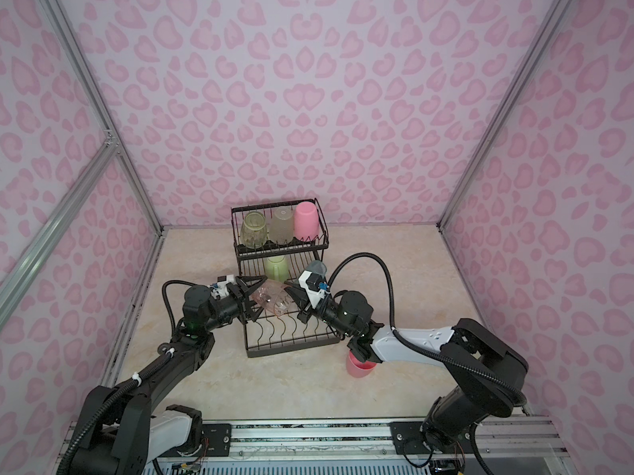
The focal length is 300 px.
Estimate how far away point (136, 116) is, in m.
0.922
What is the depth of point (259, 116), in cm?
93.0
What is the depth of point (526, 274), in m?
0.856
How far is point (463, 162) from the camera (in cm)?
104.9
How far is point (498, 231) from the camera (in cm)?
96.5
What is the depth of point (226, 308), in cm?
71.6
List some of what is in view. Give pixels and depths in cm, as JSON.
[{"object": "pale green textured cup", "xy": [280, 225], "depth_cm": 87.2}, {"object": "bright green plastic cup", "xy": [254, 234], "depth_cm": 84.7}, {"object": "pink plastic cup", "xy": [306, 222], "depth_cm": 87.8}]
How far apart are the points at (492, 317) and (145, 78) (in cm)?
130.3
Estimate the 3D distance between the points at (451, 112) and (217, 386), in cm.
107.0
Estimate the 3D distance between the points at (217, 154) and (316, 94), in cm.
37.7
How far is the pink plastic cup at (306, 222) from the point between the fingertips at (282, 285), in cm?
21.3
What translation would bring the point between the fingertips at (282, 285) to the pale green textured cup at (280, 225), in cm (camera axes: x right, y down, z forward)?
-0.7, -16.5, 9.8
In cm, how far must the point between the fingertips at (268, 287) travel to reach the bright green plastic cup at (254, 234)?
16.1
